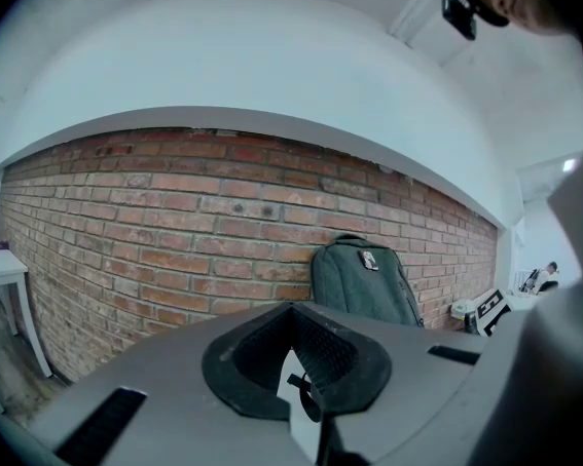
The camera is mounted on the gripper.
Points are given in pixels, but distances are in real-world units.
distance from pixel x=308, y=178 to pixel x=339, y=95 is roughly 26.3 cm
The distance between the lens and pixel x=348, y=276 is 33.3 cm.
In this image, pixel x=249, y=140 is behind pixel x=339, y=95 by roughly 10.0 cm.
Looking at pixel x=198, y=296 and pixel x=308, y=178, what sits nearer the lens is pixel x=198, y=296.
